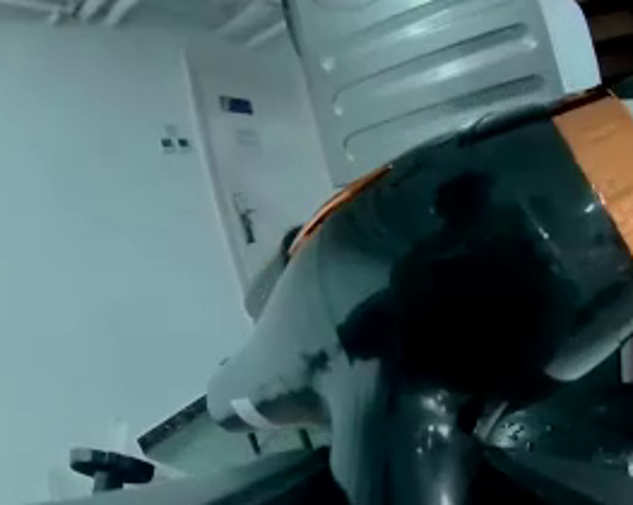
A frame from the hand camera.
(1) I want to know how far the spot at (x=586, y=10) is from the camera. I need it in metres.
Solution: roughly 1.35 m
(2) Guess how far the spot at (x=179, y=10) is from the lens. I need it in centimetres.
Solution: roughly 220 cm
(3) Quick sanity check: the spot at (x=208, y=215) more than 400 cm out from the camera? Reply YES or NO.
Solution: NO
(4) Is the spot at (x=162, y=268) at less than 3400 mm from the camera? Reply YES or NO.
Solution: YES
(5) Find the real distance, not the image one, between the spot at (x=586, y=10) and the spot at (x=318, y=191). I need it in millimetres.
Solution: roughly 2275 mm
